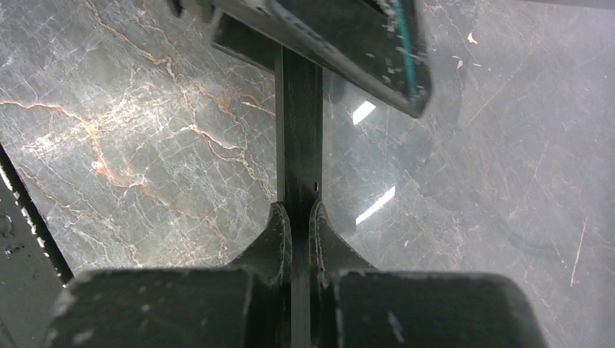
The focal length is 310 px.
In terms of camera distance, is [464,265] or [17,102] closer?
[17,102]

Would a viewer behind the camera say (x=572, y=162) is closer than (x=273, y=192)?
No

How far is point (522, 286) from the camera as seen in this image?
0.947ft

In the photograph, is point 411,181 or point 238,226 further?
point 411,181

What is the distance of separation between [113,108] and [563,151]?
383 mm

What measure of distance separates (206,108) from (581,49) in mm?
348

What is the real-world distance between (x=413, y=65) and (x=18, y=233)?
0.807ft

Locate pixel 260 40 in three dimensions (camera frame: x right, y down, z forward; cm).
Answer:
(-2.4, -7.1, 16.5)

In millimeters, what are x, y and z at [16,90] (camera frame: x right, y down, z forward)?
(-179, -53, 193)

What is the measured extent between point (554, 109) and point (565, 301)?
0.19 metres

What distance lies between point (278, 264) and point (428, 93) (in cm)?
8.2

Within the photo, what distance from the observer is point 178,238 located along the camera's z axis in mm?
218

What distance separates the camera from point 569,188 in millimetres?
298

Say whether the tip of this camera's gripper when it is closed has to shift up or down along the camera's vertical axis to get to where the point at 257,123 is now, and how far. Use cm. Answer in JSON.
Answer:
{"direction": "up", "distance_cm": 5.4}

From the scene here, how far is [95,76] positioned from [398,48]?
19.6cm

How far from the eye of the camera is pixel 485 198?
0.28 m

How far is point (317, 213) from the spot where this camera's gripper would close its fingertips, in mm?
26

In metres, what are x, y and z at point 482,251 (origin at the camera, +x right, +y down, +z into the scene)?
(0.157, 0.068, 0.277)

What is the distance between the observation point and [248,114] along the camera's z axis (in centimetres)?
22.6

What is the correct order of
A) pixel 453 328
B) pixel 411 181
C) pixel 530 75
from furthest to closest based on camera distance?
pixel 530 75 > pixel 411 181 > pixel 453 328

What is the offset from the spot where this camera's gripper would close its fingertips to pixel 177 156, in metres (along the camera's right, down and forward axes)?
(-0.087, -0.030, 0.066)

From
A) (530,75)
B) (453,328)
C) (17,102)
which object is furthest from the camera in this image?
(530,75)

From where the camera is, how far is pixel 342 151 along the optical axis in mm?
244

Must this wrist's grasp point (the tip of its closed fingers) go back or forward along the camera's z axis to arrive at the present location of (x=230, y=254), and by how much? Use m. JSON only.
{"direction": "forward", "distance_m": 0.077}

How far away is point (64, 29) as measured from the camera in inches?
7.77

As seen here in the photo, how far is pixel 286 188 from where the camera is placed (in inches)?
5.33

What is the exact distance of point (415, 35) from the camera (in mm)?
105
